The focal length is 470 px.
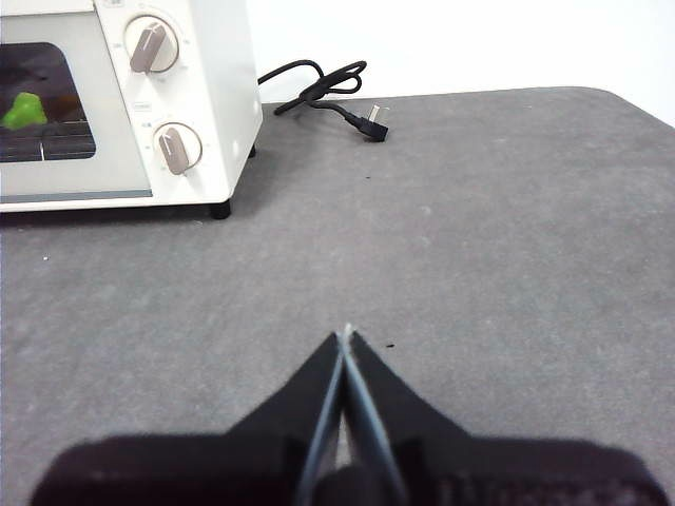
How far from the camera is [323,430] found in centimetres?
8.9

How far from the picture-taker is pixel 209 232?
0.415 meters

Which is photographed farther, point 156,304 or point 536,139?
point 536,139

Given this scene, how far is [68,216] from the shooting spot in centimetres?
44.5

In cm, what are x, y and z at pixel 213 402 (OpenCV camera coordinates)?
(-7.3, 8.3, 26.3)

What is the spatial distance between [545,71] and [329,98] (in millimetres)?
325

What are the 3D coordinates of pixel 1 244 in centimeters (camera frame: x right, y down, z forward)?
(-29.5, -0.6, 40.8)

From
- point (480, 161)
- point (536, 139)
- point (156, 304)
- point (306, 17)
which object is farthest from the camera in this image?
point (306, 17)

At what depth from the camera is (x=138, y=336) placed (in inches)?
12.14

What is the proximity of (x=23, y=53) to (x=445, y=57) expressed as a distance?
0.539m

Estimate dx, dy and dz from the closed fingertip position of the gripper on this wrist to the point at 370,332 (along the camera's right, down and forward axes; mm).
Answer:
(16, 26, 171)

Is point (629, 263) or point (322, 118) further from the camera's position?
point (322, 118)

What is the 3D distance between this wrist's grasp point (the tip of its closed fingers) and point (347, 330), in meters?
0.157

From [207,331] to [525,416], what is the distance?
0.197 m

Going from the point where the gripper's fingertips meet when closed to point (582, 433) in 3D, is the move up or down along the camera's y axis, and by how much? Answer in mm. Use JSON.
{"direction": "down", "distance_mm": 66}

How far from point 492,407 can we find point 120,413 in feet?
0.656

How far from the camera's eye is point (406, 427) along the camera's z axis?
0.081 metres

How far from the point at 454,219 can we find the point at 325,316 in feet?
0.537

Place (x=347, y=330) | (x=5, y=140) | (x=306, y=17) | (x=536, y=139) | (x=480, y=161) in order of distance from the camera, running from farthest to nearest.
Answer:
1. (x=306, y=17)
2. (x=536, y=139)
3. (x=480, y=161)
4. (x=5, y=140)
5. (x=347, y=330)

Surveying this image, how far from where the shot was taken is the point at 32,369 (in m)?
0.288

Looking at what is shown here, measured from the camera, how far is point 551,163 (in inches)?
19.83

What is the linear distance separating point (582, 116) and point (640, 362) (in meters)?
0.442

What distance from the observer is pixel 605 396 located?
25.7 centimetres

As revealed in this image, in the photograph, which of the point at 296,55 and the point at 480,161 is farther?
the point at 296,55

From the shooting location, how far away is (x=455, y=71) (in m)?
0.709

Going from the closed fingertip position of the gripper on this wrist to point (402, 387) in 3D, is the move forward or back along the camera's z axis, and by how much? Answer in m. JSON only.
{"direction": "back", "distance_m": 0.037}

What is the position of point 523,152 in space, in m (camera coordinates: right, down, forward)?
(0.199, -0.111, 0.534)
